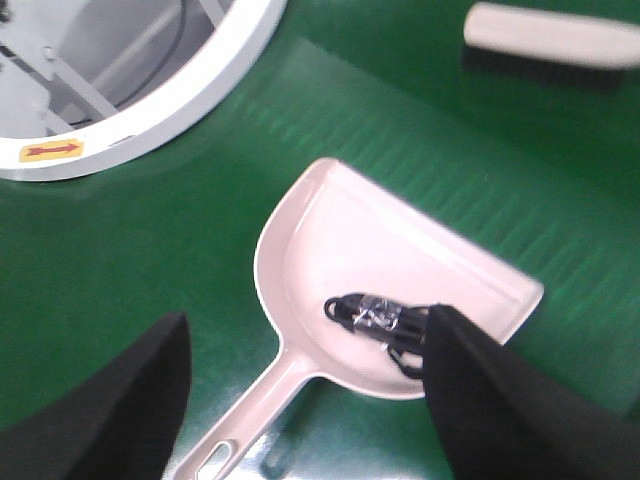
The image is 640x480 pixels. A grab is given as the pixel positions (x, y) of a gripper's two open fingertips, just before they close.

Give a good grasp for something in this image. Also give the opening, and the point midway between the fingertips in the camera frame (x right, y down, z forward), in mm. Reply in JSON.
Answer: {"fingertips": [[366, 352], [381, 287]], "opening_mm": 58, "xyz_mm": [59, 88, 431]}

